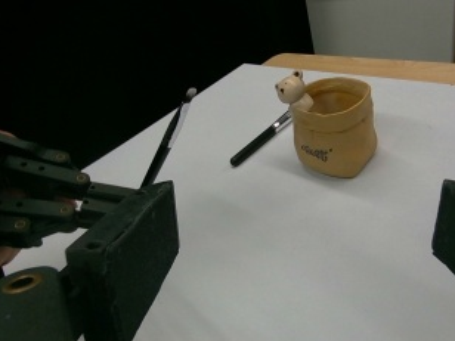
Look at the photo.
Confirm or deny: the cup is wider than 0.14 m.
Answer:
nope
